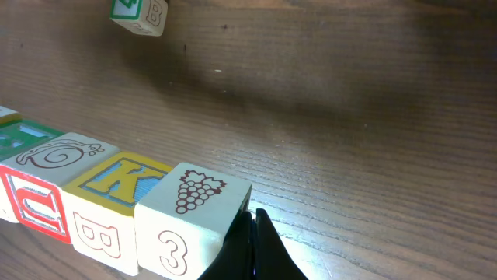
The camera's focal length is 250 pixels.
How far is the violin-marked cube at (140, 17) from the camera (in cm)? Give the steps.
Real span ~ 4.2 cm
Opposite edges: (110, 17), (165, 17)
Span in the image = 165 - 110 = 55 px
Distance from the camera = focal length * real span / span in the image = 250 * 4.2 / 55 = 19.1 cm
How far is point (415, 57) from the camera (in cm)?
16.1
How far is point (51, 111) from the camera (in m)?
0.251
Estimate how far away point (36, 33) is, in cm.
26.1
